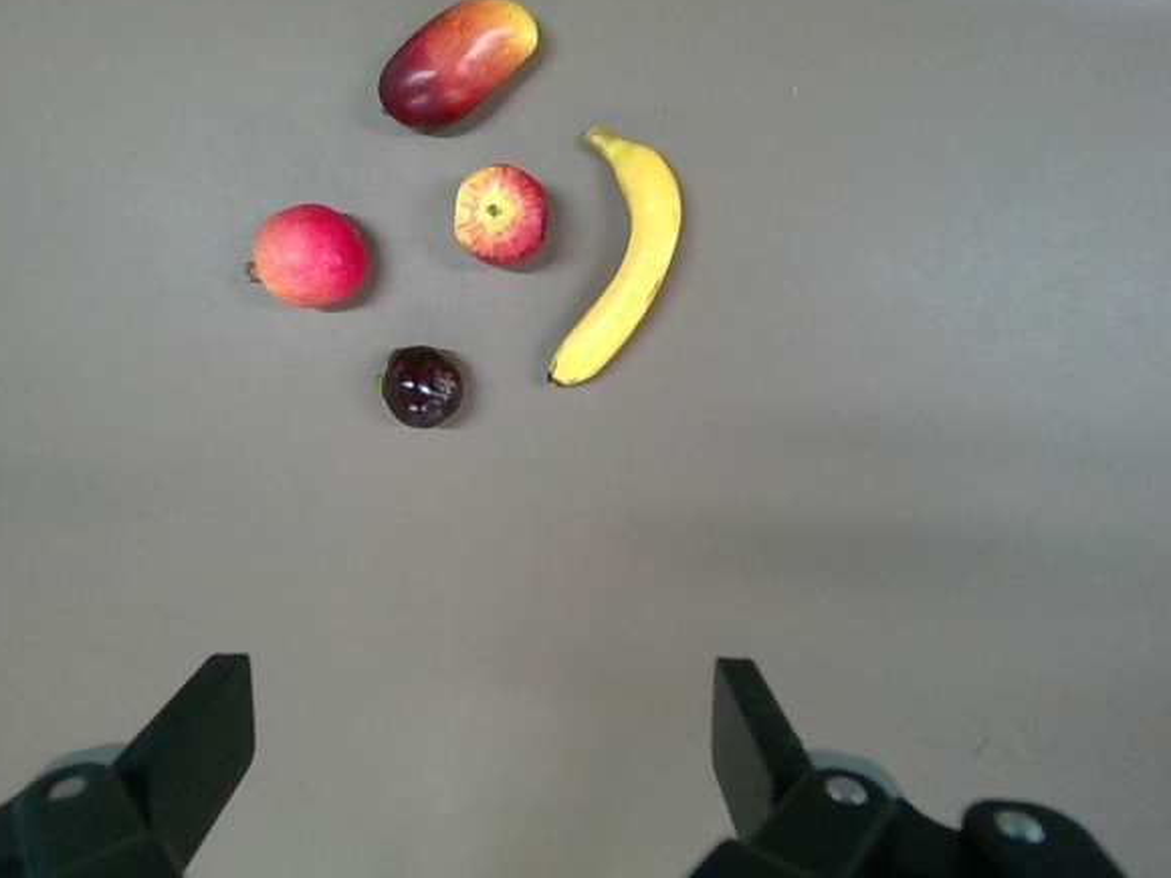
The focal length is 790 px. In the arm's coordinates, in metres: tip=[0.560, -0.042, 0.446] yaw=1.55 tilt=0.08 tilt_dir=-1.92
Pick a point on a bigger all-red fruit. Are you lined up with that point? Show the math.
Bigger all-red fruit: pixel (307, 253)
Spot straight below the gripper: (563, 445)
Offset right in the picture ≈ -0.173 m
Offset up in the picture ≈ 0.145 m
Picture right, in the arm's axes = (cos(yaw), sin(yaw)) = (cos(1.55), sin(1.55)) = (0.021, 1.000)
Picture up, in the arm's axes = (-sin(yaw), cos(yaw)) = (-1.000, 0.021)
Move = offset right * picture right + offset up * picture up = -0.173 * (0.021, 1.000) + 0.145 * (-1.000, 0.021) = (-0.149, -0.170) m
New position = tip + move = (0.560, -0.042) + (-0.149, -0.170) = (0.411, -0.212) m
Distance to move = sqrt((-0.149)^2 + (-0.170)^2) = 0.226 m
Lined up (within 0.02 m)? 0.226 >= 0.02, so no
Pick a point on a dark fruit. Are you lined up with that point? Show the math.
Dark fruit: pixel (418, 384)
Spot straight below the gripper: (563, 445)
Offset right in the picture ≈ -0.101 m
Offset up in the picture ≈ 0.051 m
Picture right, in the arm's axes = (cos(yaw), sin(yaw)) = (cos(1.55), sin(1.55)) = (0.021, 1.000)
Picture up, in the arm's axes = (-sin(yaw), cos(yaw)) = (-1.000, 0.021)
Move = offset right * picture right + offset up * picture up = -0.101 * (0.021, 1.000) + 0.051 * (-1.000, 0.021) = (-0.053, -0.100) m
New position = tip + move = (0.560, -0.042) + (-0.053, -0.100) = (0.507, -0.142) m
Distance to move = sqrt((-0.053)^2 + (-0.100)^2) = 0.113 m
Lined up (within 0.02 m)? 0.113 >= 0.02, so no
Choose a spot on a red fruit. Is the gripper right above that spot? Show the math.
Red fruit: pixel (499, 212)
Spot straight below the gripper: (563, 445)
Offset right in the picture ≈ -0.038 m
Offset up in the picture ≈ 0.168 m
Picture right, in the arm's axes = (cos(yaw), sin(yaw)) = (cos(1.55), sin(1.55)) = (0.021, 1.000)
Picture up, in the arm's axes = (-sin(yaw), cos(yaw)) = (-1.000, 0.021)
Move = offset right * picture right + offset up * picture up = -0.038 * (0.021, 1.000) + 0.168 * (-1.000, 0.021) = (-0.169, -0.034) m
New position = tip + move = (0.560, -0.042) + (-0.169, -0.034) = (0.391, -0.076) m
Distance to move = sqrt((-0.169)^2 + (-0.034)^2) = 0.172 m
Lined up (within 0.02 m)? 0.172 >= 0.02, so no
